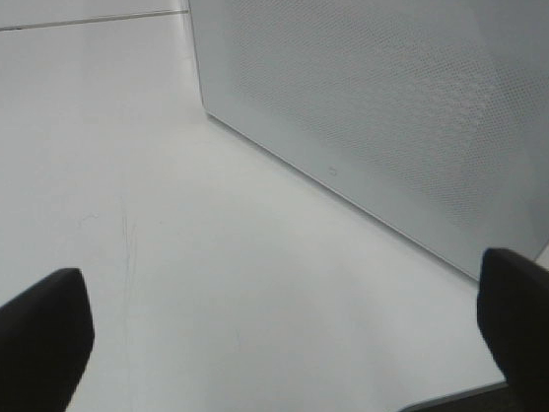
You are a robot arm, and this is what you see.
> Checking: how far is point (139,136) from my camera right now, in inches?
20.7
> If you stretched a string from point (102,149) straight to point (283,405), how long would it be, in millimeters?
316
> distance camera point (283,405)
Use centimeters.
35.1
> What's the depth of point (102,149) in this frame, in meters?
0.512
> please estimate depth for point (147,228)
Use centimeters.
44.8
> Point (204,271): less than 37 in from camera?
Yes.
